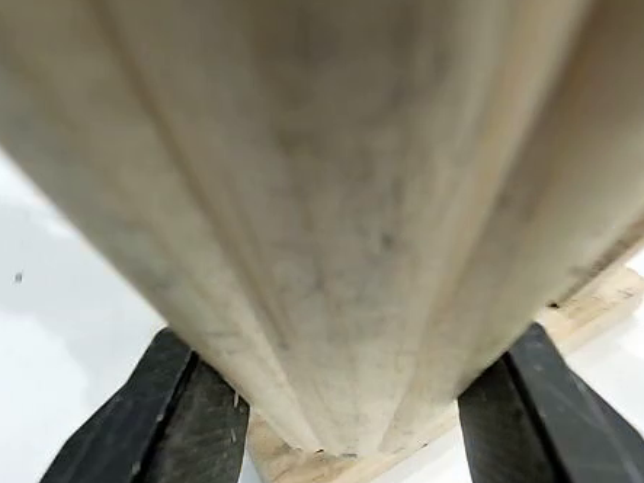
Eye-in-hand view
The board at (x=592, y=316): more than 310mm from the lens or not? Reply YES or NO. NO
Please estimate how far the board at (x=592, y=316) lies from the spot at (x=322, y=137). 241mm
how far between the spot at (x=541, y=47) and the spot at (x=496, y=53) 4mm
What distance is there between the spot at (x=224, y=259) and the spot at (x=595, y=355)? 261mm
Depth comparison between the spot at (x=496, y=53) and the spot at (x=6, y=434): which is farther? The spot at (x=6, y=434)
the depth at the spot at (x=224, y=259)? 51mm
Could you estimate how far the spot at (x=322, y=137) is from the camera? 40mm
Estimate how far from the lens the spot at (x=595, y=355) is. 240mm
